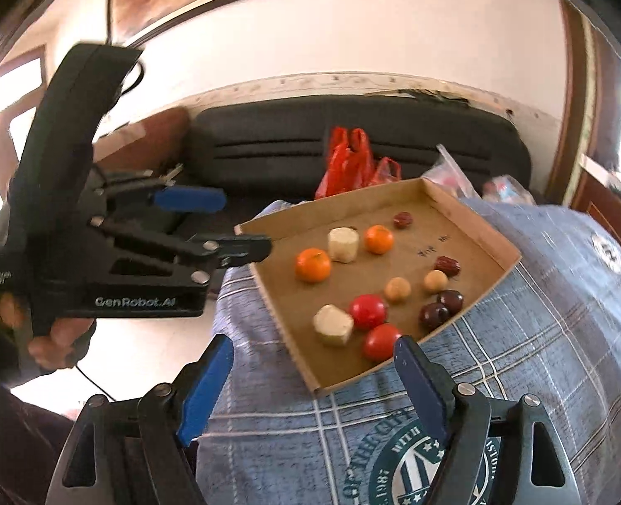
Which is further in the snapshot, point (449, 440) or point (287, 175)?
point (287, 175)

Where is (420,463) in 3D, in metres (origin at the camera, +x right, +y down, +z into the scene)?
(0.083, 0.155, 0.128)

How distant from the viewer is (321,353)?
0.207m

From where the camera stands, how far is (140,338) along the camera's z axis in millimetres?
1008

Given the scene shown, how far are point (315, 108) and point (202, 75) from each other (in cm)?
83.1

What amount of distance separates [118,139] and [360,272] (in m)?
1.323

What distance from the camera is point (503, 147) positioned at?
87.2 centimetres

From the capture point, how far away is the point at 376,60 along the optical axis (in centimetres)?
100.8

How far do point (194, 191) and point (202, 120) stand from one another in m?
1.377

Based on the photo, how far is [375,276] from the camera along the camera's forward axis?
268 mm

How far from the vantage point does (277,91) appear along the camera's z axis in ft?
3.967

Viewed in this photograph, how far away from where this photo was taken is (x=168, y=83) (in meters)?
1.262

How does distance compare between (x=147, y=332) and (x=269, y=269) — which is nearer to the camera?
(x=269, y=269)

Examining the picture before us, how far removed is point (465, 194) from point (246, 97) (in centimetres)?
124.6

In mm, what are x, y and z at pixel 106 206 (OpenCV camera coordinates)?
(-121, -30, 114)

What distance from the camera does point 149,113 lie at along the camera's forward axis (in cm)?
139.2

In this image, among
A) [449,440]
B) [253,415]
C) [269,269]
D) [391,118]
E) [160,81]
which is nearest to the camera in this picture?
[449,440]

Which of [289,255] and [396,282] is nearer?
[396,282]

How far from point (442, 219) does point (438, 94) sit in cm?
110.4

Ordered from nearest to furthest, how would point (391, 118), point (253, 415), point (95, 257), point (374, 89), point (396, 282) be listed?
point (95, 257)
point (253, 415)
point (396, 282)
point (391, 118)
point (374, 89)

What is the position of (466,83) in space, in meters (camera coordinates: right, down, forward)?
(0.807, -0.907, 0.929)

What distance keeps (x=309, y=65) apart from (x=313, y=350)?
140.8 cm

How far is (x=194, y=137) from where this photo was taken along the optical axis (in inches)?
49.75
